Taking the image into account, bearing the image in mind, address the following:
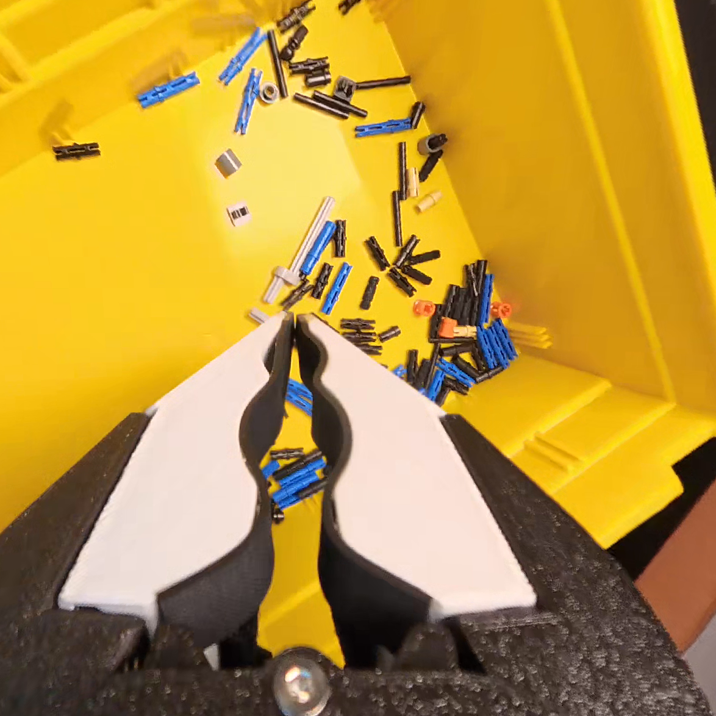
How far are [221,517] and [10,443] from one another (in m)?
0.164

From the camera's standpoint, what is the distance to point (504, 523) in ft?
0.253

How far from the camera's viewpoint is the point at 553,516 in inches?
3.14

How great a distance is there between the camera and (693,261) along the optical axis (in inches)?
6.33

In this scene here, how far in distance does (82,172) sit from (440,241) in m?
0.152

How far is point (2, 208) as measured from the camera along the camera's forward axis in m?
0.167

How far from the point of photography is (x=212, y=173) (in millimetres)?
190

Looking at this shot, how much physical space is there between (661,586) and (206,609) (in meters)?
0.244

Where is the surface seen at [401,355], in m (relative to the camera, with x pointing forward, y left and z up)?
(0.238, -0.018, 0.001)

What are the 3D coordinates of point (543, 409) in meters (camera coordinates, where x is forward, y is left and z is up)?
(0.224, -0.078, -0.022)

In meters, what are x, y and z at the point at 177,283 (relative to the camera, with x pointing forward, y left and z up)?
(0.193, 0.075, 0.030)

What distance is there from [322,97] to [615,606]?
0.635 ft

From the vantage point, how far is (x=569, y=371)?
0.778ft

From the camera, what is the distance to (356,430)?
94mm

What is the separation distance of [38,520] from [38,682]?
0.025m

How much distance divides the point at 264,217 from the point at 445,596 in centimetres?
17.0

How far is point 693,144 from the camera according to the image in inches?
5.69

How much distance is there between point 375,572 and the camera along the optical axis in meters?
0.068
